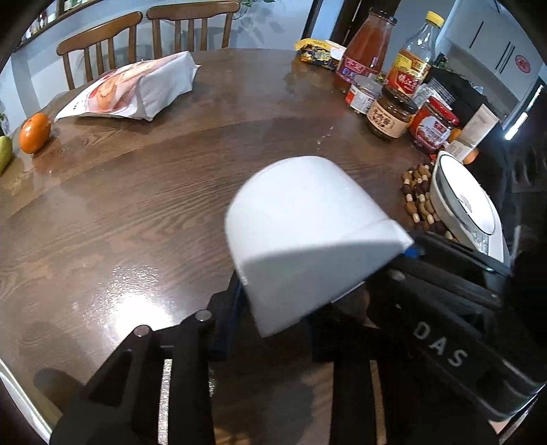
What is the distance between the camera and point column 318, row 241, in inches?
2.8 inches.
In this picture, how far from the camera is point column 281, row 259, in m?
0.076 meters.
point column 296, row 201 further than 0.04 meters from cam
Yes.
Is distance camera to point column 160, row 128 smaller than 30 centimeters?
Yes.
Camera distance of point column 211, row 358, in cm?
6.5 centimeters.
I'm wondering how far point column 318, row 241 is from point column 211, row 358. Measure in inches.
2.3 inches.
